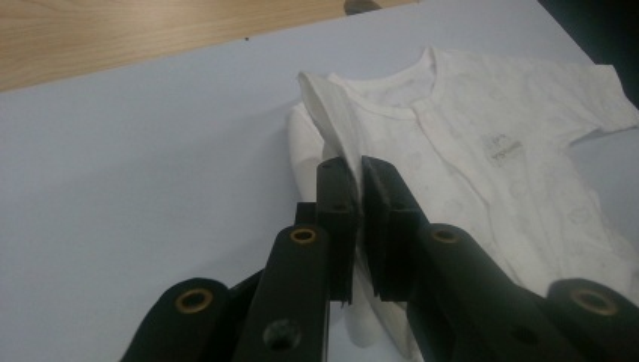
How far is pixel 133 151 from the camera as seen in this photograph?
0.193m

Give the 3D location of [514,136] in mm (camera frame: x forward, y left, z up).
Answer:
(295, -177, 41)

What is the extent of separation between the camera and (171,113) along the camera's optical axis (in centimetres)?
21.0

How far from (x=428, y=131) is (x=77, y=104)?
244 millimetres

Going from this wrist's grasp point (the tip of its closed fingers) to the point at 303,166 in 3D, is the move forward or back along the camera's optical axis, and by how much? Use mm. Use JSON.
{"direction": "forward", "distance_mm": 96}

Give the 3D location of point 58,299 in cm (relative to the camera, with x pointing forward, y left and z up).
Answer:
(15.5, 12.5, -5.7)

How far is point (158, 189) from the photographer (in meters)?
0.189

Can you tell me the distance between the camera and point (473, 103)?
0.976 ft

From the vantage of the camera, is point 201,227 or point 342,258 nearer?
point 342,258

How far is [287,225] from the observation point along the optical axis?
201 mm

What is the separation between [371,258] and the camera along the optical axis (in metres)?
0.090

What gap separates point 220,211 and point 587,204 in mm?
300

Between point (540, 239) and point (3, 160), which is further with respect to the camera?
point (540, 239)

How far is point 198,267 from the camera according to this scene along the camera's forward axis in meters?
0.178

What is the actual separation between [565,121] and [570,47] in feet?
0.444

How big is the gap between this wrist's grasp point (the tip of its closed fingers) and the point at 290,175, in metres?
0.108

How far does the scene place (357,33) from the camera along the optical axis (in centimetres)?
29.2

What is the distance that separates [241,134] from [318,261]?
168 millimetres

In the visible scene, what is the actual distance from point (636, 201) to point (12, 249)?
478mm

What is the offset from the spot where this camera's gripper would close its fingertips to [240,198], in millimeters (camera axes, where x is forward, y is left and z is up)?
(89, 58, -9)

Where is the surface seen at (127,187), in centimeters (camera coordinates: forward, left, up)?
(18.5, 10.9, -0.4)

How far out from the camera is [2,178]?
0.169 meters

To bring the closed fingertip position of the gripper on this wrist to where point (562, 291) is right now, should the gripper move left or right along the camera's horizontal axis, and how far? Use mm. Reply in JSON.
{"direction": "right", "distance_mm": 35}

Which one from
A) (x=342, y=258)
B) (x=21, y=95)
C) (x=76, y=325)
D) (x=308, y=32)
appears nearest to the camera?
(x=342, y=258)

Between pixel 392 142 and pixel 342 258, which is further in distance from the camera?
pixel 392 142

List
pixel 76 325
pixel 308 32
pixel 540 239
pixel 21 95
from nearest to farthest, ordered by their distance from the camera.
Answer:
pixel 76 325 → pixel 21 95 → pixel 540 239 → pixel 308 32

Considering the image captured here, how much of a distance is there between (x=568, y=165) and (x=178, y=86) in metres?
0.337
